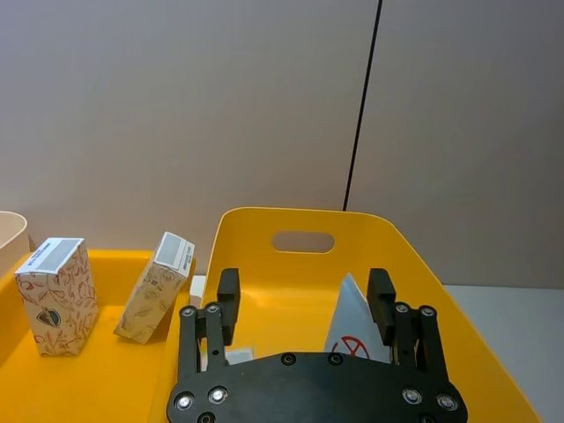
What's the depth of the point at (x=204, y=29) in this frame?

roughly 354 millimetres

Is the distance from the camera to the point at (x=177, y=211) smaller than the distance from the camera to the point at (x=175, y=46)?

no

Which one's further back, the point at (x=18, y=230) or the point at (x=422, y=40)?

the point at (x=18, y=230)

Is the point at (x=153, y=374) nearer to the camera than the point at (x=143, y=140), or the other way round?

the point at (x=153, y=374)

If you measured straight from the point at (x=175, y=46) to the point at (x=204, y=29) with a ruler, what would you get?

roughly 35 millimetres

how far the point at (x=143, y=140) from the point at (x=153, y=374)

roughly 253 millimetres

how far away is the point at (x=18, y=230) from the point at (x=422, y=40)

roughly 522 millimetres

